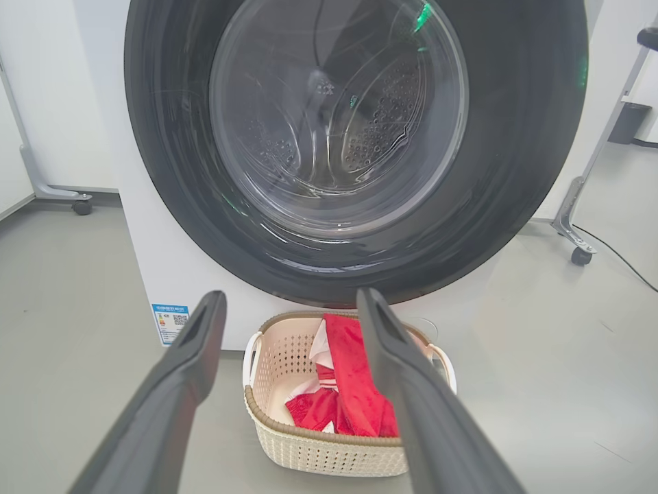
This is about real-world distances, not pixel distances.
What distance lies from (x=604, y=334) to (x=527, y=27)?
0.794 metres

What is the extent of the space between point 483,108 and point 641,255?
1.214 metres

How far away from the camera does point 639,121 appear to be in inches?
110.39

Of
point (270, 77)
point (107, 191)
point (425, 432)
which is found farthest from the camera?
point (107, 191)

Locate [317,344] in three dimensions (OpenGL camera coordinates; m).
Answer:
(-0.018, -0.153, -0.523)

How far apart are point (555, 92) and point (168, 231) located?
48.4 centimetres

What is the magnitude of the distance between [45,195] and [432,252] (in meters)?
1.086

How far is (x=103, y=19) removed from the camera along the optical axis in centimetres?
34.4

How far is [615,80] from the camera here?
98.5cm

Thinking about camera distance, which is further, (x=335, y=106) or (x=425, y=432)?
(x=335, y=106)

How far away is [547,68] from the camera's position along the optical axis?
34.2 centimetres

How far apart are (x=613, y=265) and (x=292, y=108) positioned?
119.6cm

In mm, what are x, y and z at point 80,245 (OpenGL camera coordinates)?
(-701, 7, -866)

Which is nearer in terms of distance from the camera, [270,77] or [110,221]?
[270,77]

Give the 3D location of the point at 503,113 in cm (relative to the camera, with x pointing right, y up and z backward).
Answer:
(18.9, 14.5, -39.5)

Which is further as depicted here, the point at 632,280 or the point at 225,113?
the point at 632,280

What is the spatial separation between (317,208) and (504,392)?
1.630 feet

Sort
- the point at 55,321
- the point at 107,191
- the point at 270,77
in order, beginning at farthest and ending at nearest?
the point at 107,191 > the point at 55,321 > the point at 270,77

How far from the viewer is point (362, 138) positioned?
469 millimetres

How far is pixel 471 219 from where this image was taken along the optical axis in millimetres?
434

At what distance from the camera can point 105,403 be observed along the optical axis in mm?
495

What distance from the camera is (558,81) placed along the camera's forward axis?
33.7 centimetres

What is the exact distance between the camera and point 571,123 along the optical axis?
34.5cm
